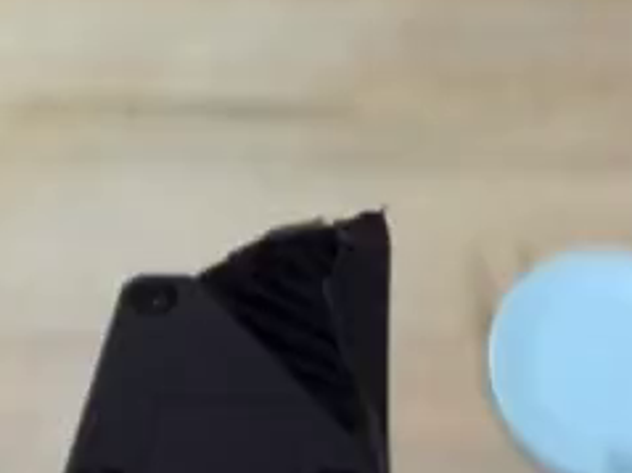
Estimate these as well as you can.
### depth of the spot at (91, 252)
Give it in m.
About 0.485 meters

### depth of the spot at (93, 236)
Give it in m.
About 0.488 meters

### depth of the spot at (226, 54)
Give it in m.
About 0.538 meters

